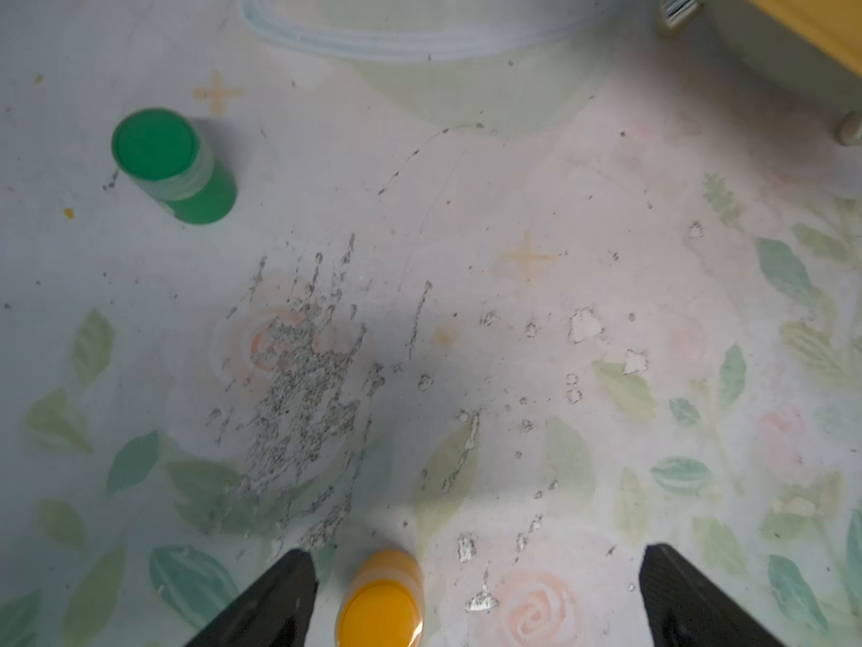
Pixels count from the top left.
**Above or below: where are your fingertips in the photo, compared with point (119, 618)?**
Above

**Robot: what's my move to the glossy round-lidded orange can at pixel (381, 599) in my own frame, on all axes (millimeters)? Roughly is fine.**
Left 36 mm; down 51 mm; forward 18 mm

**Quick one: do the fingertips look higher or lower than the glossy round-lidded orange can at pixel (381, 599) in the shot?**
Higher

